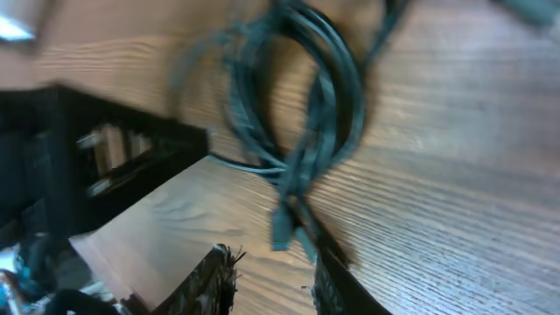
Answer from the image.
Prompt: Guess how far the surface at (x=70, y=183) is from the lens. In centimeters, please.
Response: 11.7

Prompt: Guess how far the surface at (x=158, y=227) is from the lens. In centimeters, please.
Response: 33.8

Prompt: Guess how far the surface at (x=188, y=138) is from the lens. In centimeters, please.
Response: 16.2

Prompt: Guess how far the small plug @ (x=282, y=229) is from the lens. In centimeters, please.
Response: 19.7

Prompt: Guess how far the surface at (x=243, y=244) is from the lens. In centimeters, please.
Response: 23.8

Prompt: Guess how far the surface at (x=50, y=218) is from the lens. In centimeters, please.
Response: 11.9

